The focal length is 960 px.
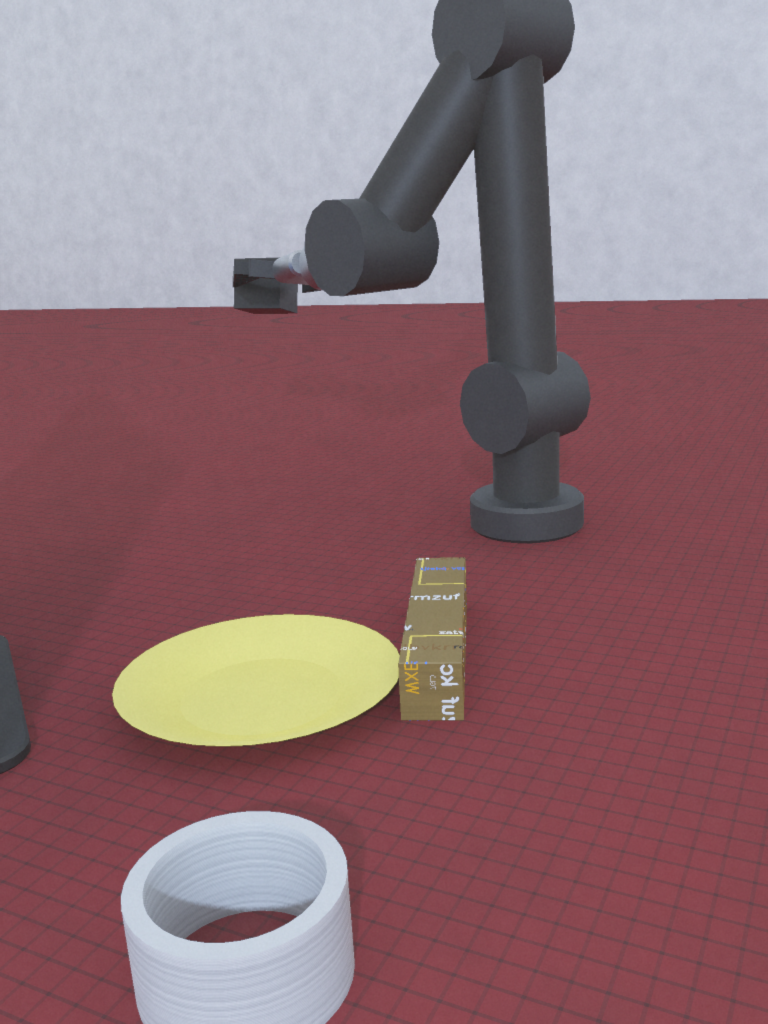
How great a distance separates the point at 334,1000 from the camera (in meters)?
0.387

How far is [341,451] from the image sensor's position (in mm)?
1342

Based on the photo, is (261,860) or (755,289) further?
(755,289)

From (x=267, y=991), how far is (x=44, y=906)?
154mm

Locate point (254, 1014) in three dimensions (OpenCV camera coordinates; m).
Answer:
(-0.049, 0.191, 0.364)

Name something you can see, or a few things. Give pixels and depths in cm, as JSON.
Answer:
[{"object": "plate", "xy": [256, 680], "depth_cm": 66.9}]

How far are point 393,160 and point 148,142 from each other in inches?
135.12

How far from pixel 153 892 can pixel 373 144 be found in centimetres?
344.0

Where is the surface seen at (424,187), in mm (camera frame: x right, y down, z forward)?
(36, -292, 864)

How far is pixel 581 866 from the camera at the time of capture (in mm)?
467

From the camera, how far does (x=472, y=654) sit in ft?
2.292

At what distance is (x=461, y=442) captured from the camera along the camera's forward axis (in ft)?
4.444

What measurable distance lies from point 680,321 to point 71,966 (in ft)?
8.119

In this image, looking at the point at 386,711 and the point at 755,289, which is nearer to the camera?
the point at 386,711

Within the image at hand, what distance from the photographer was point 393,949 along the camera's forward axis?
1.380 ft

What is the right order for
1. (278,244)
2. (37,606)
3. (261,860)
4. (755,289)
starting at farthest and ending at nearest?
(278,244) > (755,289) > (37,606) > (261,860)

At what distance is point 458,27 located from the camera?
83.4 cm

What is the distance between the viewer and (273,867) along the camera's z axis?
0.441 m
